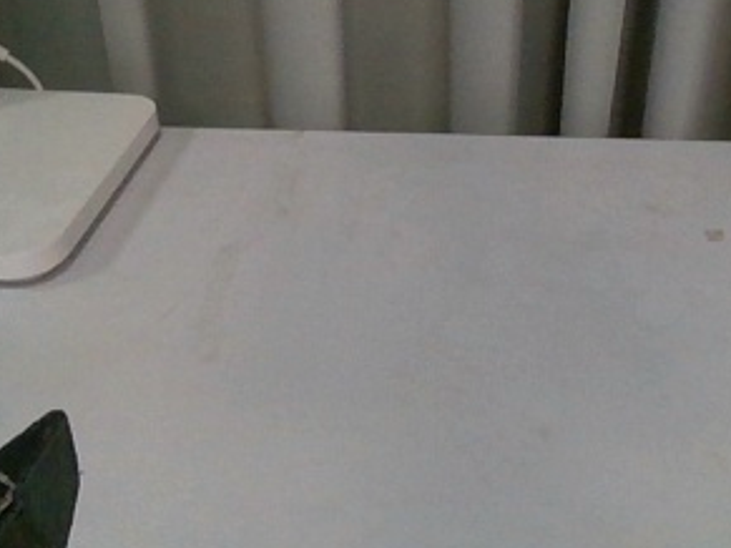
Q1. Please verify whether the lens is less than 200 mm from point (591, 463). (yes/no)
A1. No

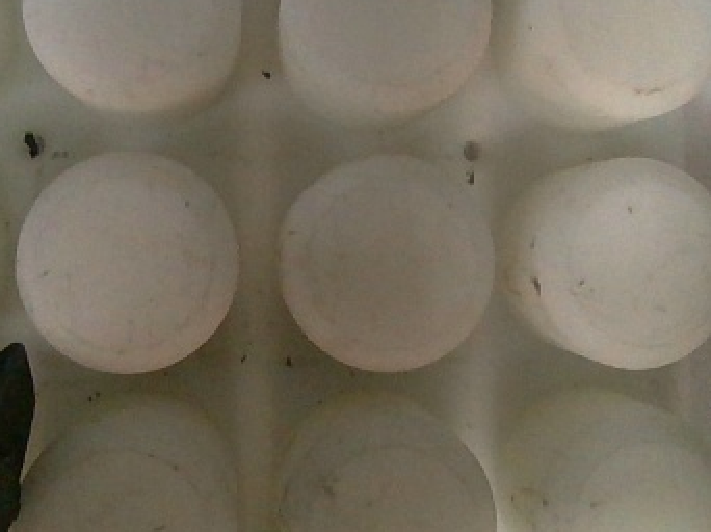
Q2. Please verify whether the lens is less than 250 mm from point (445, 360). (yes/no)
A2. Yes

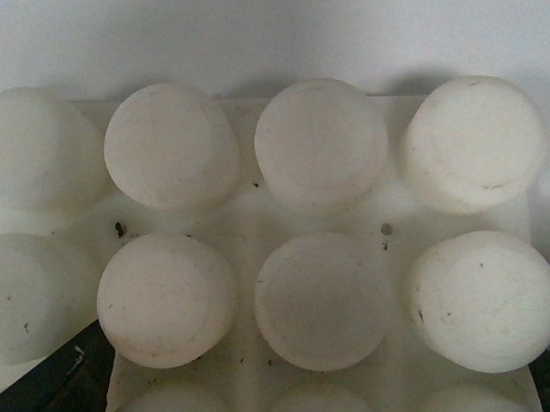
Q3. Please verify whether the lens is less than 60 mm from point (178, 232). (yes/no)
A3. No

